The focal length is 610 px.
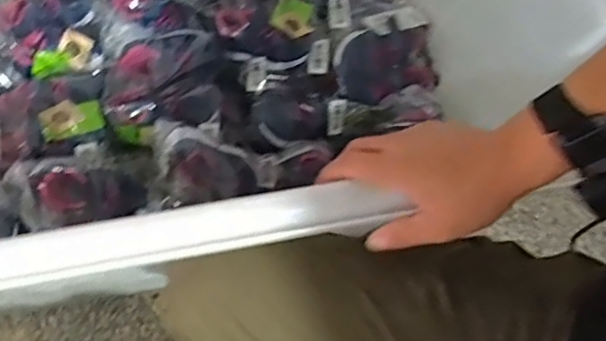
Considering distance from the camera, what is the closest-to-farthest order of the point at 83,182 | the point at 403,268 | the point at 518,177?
the point at 518,177 → the point at 403,268 → the point at 83,182

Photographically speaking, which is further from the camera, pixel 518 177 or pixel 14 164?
pixel 14 164

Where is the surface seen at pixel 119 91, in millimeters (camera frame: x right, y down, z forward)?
(-250, -108, 803)

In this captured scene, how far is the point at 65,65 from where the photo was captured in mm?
830

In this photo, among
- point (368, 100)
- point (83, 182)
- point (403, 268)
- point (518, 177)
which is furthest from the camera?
point (368, 100)

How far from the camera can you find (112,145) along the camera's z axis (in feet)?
2.747

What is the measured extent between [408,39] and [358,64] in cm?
8.6

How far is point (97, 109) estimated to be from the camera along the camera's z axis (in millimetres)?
777

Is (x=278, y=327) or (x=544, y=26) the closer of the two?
(x=278, y=327)

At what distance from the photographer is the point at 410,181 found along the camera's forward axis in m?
0.515

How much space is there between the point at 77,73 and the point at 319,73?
13.84 inches

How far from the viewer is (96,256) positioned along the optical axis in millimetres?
473

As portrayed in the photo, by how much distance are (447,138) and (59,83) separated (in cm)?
54.0

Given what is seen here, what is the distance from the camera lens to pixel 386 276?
1.704ft

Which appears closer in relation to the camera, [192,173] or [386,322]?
[386,322]

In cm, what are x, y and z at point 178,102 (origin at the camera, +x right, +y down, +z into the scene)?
(-16.7, -9.2, 80.5)

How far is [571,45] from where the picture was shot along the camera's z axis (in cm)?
75.9

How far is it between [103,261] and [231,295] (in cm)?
11.2

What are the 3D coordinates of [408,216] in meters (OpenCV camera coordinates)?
(0.080, 0.036, 0.516)

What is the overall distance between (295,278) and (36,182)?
38.5 centimetres

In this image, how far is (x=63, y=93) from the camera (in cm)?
79.5

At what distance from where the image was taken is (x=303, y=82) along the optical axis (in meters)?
0.938

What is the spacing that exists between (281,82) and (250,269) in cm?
45.3
